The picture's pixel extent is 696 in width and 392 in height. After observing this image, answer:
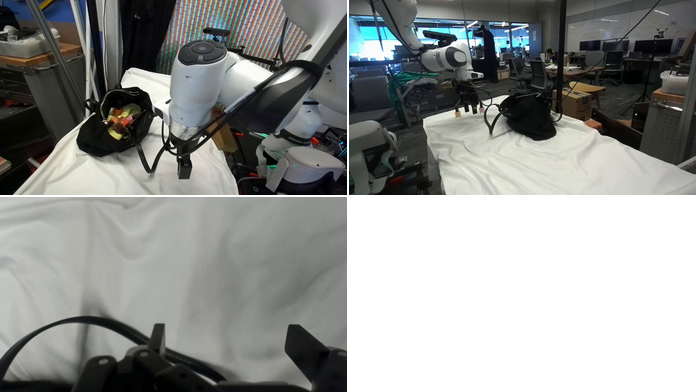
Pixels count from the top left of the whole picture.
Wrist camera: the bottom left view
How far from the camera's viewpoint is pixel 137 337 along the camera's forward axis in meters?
0.267

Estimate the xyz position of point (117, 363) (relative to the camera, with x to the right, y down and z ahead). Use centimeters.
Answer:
(-2.7, 3.4, 11.2)

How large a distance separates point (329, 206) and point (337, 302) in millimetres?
89

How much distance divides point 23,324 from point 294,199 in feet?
1.110

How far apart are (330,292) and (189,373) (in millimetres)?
189

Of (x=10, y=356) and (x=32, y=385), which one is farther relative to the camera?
(x=32, y=385)

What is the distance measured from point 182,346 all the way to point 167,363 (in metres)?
0.157

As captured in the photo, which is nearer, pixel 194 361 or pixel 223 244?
pixel 223 244

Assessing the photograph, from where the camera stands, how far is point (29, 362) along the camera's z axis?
1.010ft

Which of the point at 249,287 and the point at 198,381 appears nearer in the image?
the point at 198,381

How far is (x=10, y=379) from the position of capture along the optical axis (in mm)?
318

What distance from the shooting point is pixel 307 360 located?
129mm

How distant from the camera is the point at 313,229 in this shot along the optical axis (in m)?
0.203

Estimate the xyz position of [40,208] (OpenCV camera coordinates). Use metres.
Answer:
(-0.145, -0.093, 0.258)

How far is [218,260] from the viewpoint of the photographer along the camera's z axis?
228 mm

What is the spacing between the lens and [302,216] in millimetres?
202

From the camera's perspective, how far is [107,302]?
267 mm

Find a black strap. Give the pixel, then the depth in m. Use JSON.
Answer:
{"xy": [86, 320], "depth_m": 0.264}
